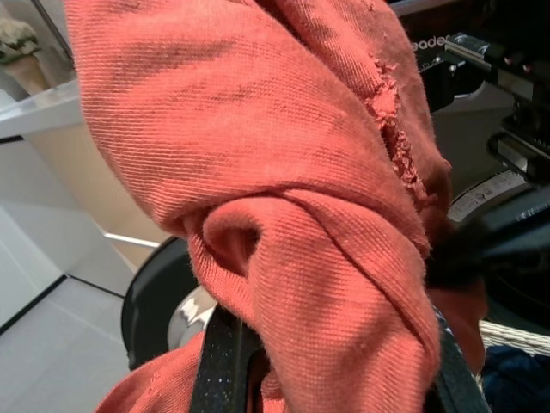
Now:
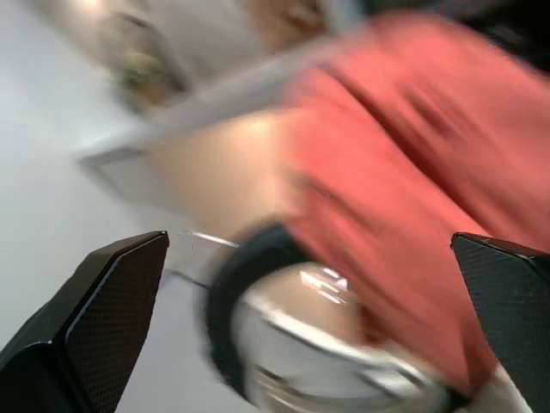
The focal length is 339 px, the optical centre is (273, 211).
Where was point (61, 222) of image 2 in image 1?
out of view
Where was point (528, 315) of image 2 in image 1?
on the gripper
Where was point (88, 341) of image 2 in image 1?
on the gripper
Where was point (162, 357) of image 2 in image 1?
[66, 377]
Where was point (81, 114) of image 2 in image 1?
out of view
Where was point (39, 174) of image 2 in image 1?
out of view
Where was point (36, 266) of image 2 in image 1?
out of view
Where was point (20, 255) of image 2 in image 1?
out of view
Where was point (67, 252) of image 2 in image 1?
out of view
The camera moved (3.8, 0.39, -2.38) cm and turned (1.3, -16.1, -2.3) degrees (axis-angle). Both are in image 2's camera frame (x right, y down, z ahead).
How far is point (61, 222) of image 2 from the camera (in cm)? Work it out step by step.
In image 1: out of view, so can't triangulate
Depth ≈ 130.5 cm
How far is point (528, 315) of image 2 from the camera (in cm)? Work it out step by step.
In image 1: it moves with the camera, so can't triangulate
Depth ≈ 8.7 cm
